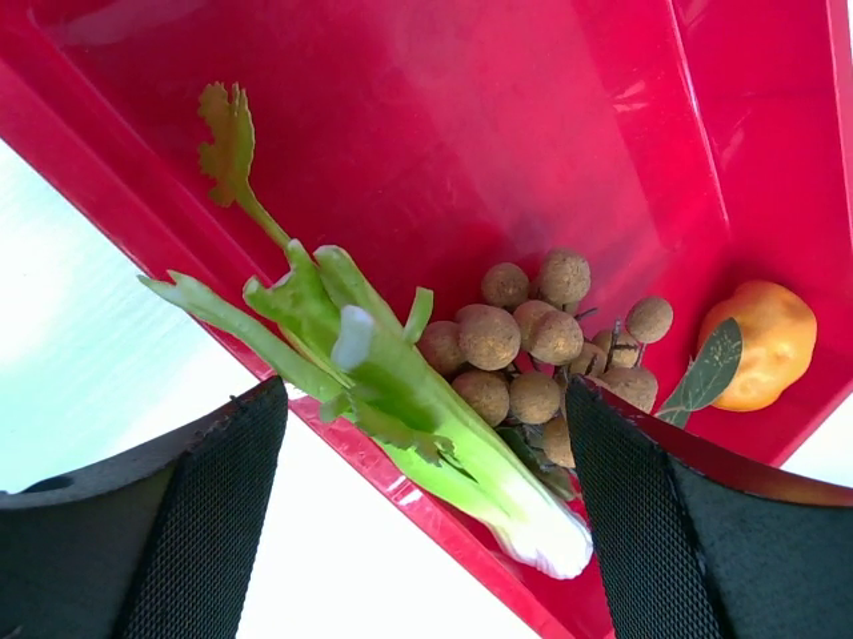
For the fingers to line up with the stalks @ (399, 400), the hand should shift 0.8 centimetres to the left.
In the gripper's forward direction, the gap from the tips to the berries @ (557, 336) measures 5.0 centimetres.
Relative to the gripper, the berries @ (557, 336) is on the right.
